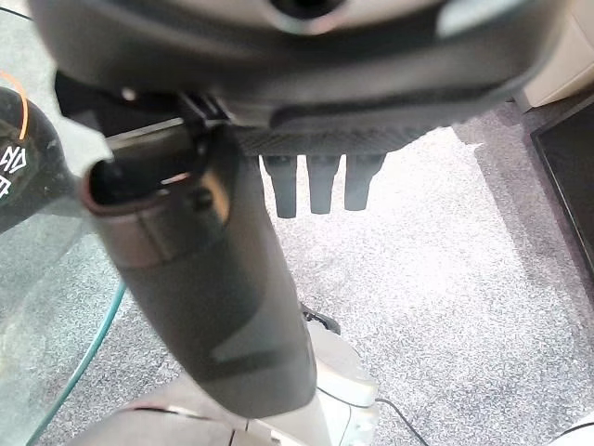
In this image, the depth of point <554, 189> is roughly 63.1 cm.
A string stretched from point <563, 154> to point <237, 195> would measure 80.1 cm.
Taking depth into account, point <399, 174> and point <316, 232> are 23.3 cm apart.
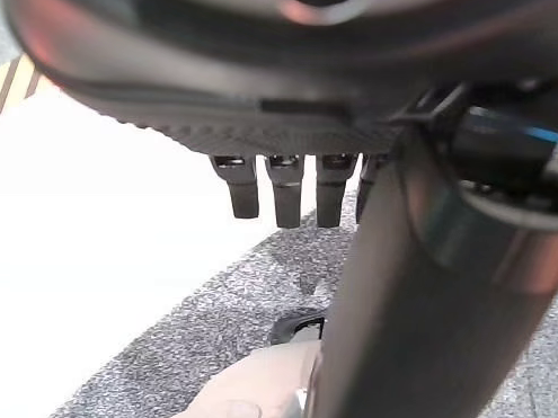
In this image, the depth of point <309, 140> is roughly 7.5 cm.
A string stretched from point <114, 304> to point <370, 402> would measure 50.8 cm.
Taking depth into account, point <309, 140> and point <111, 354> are 51.4 cm apart.
